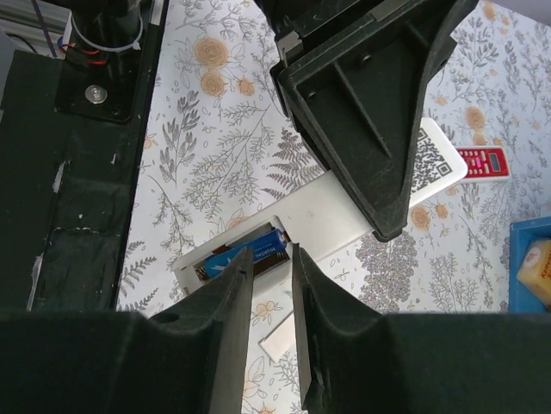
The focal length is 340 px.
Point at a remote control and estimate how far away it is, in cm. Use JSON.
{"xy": [486, 161], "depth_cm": 48.2}
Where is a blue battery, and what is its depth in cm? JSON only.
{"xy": [270, 243], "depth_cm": 16.2}
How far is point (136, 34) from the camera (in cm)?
34.5
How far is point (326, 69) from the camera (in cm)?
14.7
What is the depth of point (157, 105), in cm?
36.0
